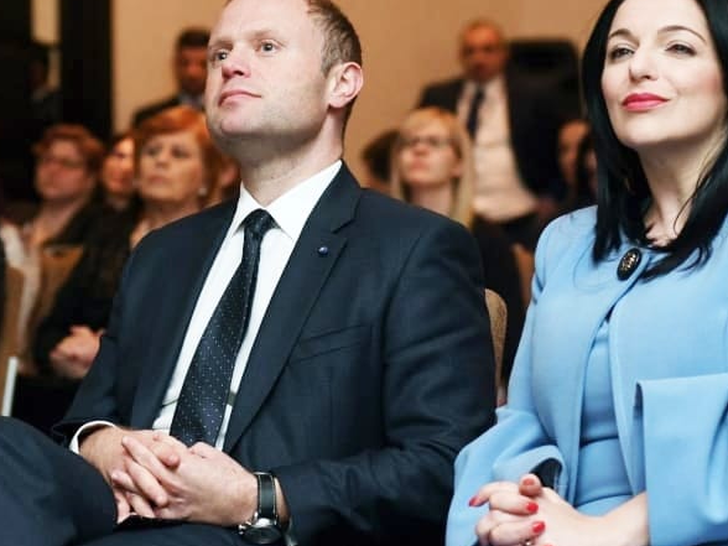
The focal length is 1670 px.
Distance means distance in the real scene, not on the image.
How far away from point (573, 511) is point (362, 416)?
0.52 metres

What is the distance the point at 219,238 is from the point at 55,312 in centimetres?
210

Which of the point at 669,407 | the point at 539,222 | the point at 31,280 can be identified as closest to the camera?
the point at 669,407

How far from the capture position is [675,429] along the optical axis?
79.3 inches

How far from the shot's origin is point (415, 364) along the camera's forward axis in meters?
2.49

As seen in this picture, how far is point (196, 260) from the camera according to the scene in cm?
280

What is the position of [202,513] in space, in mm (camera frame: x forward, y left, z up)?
(2383, 230, -342)

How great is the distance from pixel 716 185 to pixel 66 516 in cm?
100

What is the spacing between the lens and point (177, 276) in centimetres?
279

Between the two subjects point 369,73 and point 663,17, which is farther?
point 369,73

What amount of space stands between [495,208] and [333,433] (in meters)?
4.80

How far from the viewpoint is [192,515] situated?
239 centimetres

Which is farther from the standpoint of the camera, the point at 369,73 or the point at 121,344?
the point at 369,73

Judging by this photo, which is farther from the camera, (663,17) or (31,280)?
(31,280)

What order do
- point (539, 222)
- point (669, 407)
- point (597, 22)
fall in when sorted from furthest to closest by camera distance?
point (539, 222) > point (597, 22) > point (669, 407)

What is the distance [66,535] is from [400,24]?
6127 millimetres

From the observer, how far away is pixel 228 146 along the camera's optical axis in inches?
109

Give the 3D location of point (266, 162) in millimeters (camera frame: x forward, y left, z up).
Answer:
(2759, 161, 182)

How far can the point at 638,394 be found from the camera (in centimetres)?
209

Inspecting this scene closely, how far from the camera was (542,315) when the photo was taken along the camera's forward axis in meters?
2.32

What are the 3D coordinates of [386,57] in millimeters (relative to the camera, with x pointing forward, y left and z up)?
(8138, -112, 1054)

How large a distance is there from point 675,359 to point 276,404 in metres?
0.67

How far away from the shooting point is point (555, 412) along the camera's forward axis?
2.25 metres
